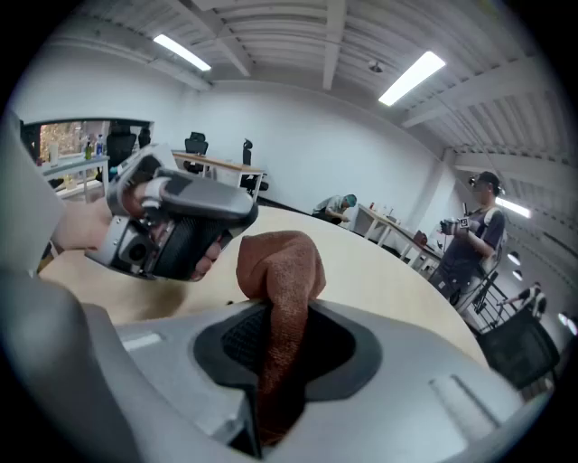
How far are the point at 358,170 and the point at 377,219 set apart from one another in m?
1.249

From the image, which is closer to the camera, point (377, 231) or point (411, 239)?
point (411, 239)

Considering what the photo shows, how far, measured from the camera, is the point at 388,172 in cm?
244.2

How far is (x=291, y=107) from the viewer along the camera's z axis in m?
2.275

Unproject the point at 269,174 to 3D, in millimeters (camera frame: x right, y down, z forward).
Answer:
(-459, -1286, 2904)

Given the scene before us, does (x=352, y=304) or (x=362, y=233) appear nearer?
(x=352, y=304)

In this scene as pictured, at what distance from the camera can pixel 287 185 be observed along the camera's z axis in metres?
2.946

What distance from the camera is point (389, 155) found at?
7.547ft

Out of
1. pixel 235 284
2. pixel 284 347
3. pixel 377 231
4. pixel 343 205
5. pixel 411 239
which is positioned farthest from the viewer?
pixel 377 231

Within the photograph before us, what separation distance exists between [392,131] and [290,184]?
8.355ft

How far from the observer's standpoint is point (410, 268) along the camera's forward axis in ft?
1.415

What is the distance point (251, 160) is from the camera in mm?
2845

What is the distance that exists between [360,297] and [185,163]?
376.3cm

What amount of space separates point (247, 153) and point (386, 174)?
291.7 centimetres

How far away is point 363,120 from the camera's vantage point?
84.15 inches

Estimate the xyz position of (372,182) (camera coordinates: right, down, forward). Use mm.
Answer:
(1786, -1065, 2594)

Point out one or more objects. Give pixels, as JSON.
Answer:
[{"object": "rust-brown cloth", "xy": [281, 258]}]

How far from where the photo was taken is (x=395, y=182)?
248.6 cm
